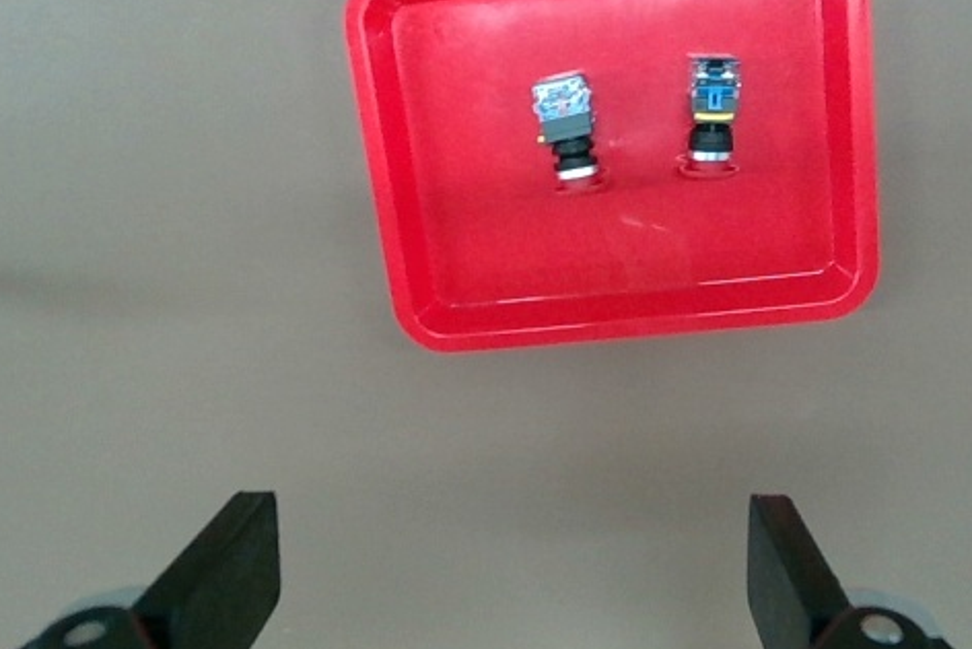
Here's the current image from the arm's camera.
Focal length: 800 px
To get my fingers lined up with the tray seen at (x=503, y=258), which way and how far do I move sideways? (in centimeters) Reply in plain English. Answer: The side-to-side move that centers the gripper on the tray seen at (x=503, y=258) is 3.6 centimeters left.
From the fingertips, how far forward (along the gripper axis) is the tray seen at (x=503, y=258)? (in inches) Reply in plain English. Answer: The tray seen at (x=503, y=258) lies ahead of the gripper tips, along the gripper axis, by 16.3 inches.
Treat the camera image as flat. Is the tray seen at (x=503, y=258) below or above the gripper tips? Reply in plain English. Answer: In the camera image, the tray seen at (x=503, y=258) is above the gripper tips.
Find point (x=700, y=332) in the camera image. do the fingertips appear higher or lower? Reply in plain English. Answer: The fingertips are lower in the camera image.
